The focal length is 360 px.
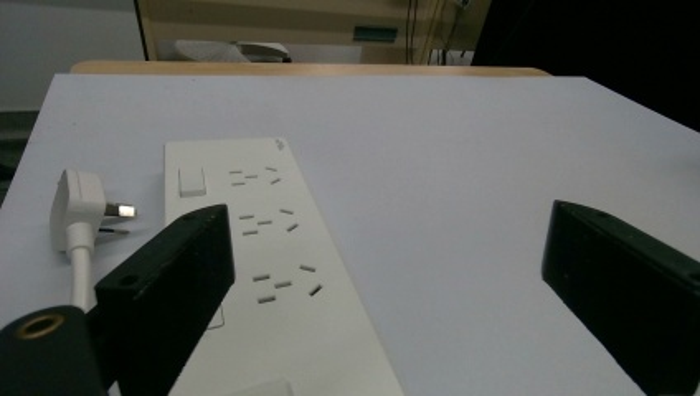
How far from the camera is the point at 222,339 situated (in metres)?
0.149

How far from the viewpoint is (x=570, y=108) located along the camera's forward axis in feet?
1.724

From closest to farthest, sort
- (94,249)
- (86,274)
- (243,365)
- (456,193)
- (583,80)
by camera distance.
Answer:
(243,365) → (86,274) → (94,249) → (456,193) → (583,80)

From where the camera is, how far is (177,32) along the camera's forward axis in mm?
1283

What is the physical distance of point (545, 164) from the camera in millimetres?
369

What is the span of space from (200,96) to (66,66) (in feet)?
3.935

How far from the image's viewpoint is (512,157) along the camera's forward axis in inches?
14.44

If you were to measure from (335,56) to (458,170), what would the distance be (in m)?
2.184

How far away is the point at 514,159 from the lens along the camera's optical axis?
0.365m

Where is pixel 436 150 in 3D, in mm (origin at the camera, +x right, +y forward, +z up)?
(86, 350, 45)

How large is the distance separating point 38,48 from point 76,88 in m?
1.155

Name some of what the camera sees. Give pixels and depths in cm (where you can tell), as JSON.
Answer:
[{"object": "white power strip", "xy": [273, 248], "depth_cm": 19.1}, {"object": "cord", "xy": [80, 273]}]

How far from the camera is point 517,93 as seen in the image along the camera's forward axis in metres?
0.536

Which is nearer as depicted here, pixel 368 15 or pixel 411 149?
pixel 411 149

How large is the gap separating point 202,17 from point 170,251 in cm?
147.0

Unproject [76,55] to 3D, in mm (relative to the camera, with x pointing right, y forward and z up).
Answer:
(-905, 1179, 473)

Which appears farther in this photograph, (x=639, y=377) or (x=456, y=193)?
(x=456, y=193)

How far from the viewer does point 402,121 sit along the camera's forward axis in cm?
39.0
